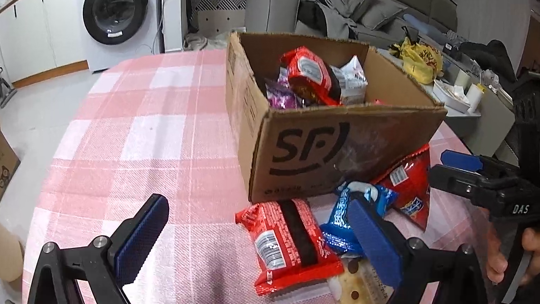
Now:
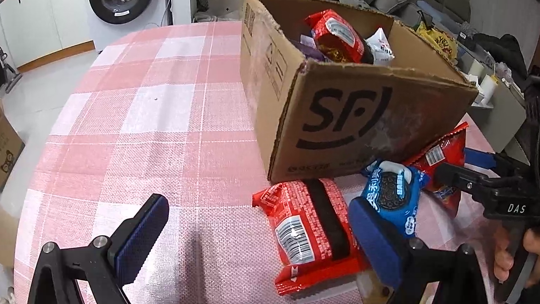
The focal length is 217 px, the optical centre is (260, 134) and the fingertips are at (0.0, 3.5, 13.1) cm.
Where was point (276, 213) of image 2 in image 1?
[255, 229]
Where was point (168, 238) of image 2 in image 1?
[165, 250]
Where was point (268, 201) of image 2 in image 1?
[248, 219]
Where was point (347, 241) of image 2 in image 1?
[315, 251]
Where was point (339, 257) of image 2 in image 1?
[308, 264]
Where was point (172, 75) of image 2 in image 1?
[165, 105]
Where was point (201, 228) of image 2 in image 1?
[193, 242]
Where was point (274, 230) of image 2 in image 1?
[254, 243]
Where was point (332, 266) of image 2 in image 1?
[303, 272]
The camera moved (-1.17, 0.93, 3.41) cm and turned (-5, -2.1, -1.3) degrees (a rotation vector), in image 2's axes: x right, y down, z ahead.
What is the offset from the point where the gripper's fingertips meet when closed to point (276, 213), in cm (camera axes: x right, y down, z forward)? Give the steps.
Match in image 1: (255, 229)
Lens distortion: too large to triangulate
Depth by eye ≈ 15.7 cm
Right of the camera ≈ 1.2 cm
Down from the camera ≈ 6.0 cm
From the fingertips = (right, down, depth) - fingertips = (1.2, 6.0, 15.7) - (0.0, 3.5, 13.1) = (1.2, 2.5, 2.6) cm
Would the fingertips close on that exact spot? no
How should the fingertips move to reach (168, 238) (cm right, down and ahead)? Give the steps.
Match in image 1: (165, 250)
Lens distortion: too large to triangulate
Depth by eye ≈ 15.1 cm
Right of the camera ≈ -7.6 cm
Down from the camera ≈ 8.5 cm
From the fingertips = (right, down, depth) - fingertips = (-7.6, 8.5, 15.1) - (0.0, 3.5, 13.1) = (-7.6, 5.0, 2.0) cm
Would the fingertips close on that exact spot? no
